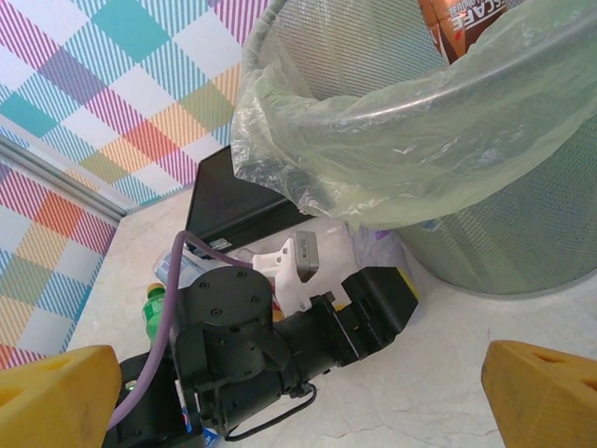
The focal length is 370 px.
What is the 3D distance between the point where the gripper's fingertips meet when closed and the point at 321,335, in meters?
0.224

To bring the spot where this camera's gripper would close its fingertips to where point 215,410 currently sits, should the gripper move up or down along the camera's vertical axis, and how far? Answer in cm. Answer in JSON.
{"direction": "down", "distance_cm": 9.6}

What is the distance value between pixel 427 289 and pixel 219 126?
0.503 meters

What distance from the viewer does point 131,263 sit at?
80.2 cm

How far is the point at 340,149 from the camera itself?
0.594 feet

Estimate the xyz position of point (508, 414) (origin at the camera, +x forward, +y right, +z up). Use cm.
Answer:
(8.4, 4.9, -4.4)

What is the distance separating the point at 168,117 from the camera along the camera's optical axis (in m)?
0.706

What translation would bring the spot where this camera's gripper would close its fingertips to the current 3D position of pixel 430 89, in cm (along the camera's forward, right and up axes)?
(5.0, 5.2, 8.9)

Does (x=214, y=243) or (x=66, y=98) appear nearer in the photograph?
(x=214, y=243)

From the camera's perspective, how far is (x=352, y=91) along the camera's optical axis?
0.358 metres

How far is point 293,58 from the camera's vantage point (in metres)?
0.297

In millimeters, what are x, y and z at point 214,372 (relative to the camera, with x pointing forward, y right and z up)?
(245, -54, -99)

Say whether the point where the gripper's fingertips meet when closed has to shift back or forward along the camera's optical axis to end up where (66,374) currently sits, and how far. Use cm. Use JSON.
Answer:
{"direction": "back", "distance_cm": 1.9}

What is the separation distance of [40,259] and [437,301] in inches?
33.37

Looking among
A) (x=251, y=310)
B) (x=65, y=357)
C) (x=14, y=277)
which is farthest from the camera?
(x=14, y=277)

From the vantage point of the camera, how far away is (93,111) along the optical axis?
0.711m

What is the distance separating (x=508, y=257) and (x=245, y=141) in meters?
0.210

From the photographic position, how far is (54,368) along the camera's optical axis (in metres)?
0.077

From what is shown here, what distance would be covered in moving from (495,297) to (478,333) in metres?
0.039

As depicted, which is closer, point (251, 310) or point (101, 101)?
point (251, 310)

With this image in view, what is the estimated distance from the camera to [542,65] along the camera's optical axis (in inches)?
5.06

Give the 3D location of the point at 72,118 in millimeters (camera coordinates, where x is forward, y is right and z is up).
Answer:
(730, -446, 215)

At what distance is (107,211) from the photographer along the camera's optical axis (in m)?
0.966

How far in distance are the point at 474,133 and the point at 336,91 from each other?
0.705ft

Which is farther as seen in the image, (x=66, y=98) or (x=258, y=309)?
(x=66, y=98)

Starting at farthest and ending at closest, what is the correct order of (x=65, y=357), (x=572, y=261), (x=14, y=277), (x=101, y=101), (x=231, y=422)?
(x=14, y=277), (x=101, y=101), (x=572, y=261), (x=231, y=422), (x=65, y=357)

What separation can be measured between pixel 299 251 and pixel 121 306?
53.9 centimetres
